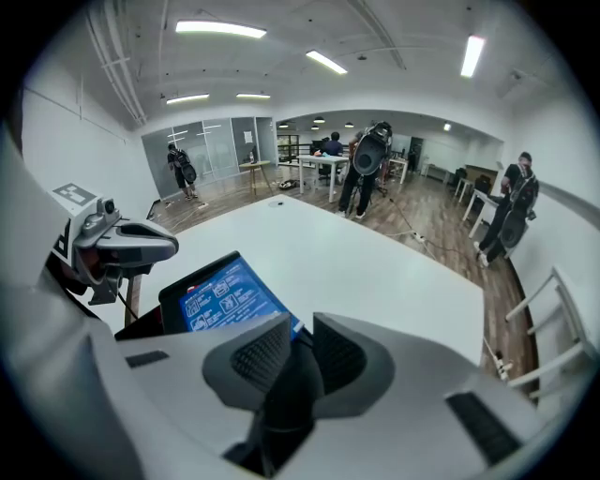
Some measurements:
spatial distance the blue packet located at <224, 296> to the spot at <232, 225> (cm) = 34.7
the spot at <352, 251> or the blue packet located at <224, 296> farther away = spot at <352, 251>
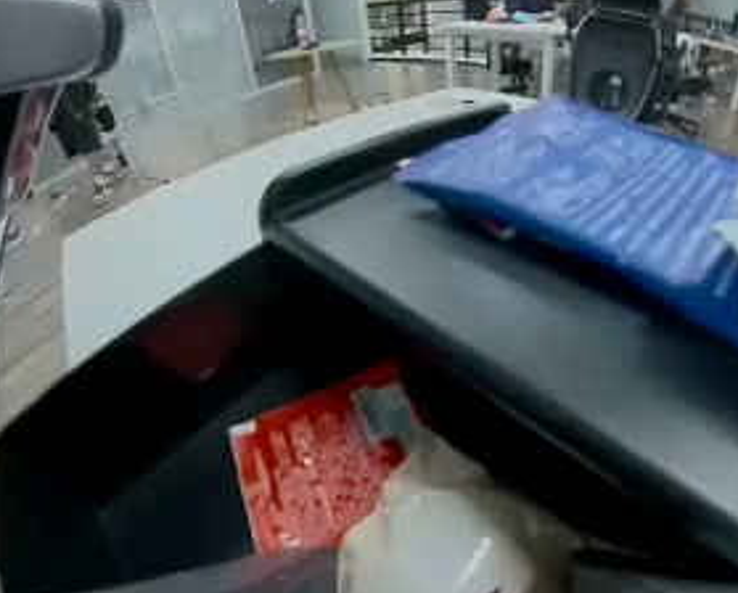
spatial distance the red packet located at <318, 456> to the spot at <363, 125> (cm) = 45.6
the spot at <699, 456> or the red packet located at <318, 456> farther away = red packet located at <318, 456>
